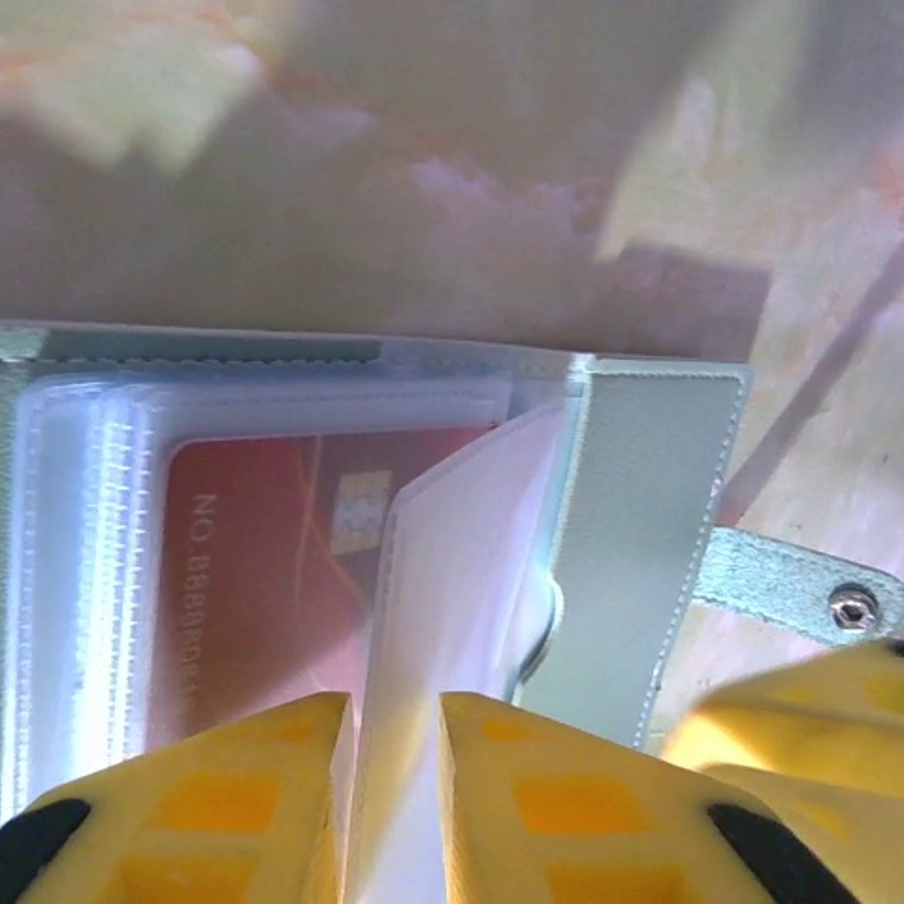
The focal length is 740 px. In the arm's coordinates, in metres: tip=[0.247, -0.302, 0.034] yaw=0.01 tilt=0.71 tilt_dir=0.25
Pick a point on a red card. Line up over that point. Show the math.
Red card: pixel (255, 565)
Going straight down, the gripper lands at: (386, 676)
Gap right in the picture ~ -0.015 m
Gap up in the picture ~ 0.019 m
Picture right, in the arm's axes = (cos(yaw), sin(yaw)) = (cos(0.01), sin(0.01)) = (1.000, 0.010)
Picture up, in the arm's axes = (-sin(yaw), cos(yaw)) = (-0.010, 1.000)
Move = gap right * picture right + gap up * picture up = -0.015 * (1.000, 0.010) + 0.019 * (-0.010, 1.000) = (-0.015, 0.019) m
Goal = tip + move = (0.247, -0.302) + (-0.015, 0.019) = (0.232, -0.283) m
Distance to move = sqrt((-0.015)**2 + 0.019**2) = 0.024 m
Already lined up (within 0.02 m)? 0.024 >= 0.02, so no
